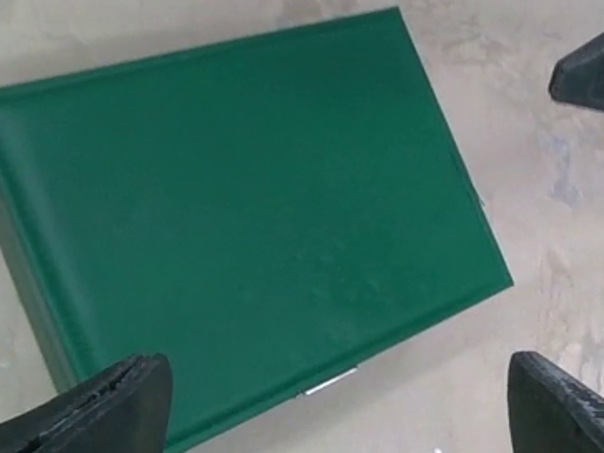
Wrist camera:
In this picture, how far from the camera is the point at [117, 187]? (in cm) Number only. 31.8
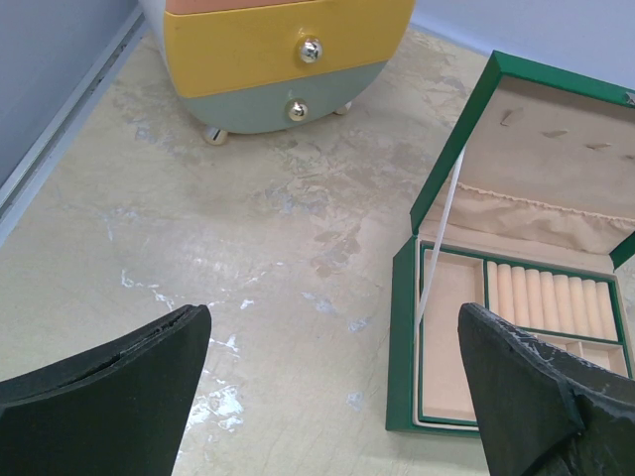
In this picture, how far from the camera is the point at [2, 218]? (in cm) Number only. 41.2
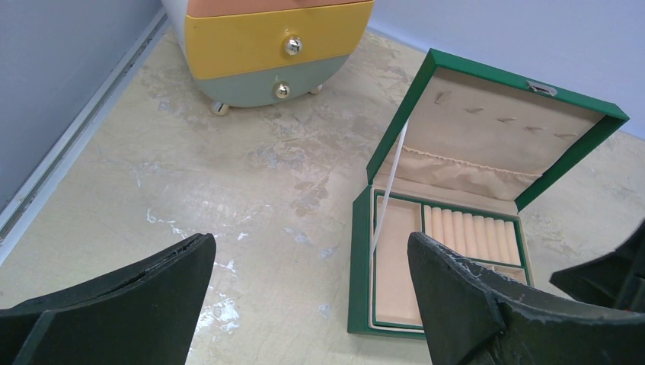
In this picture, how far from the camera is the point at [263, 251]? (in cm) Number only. 40.1
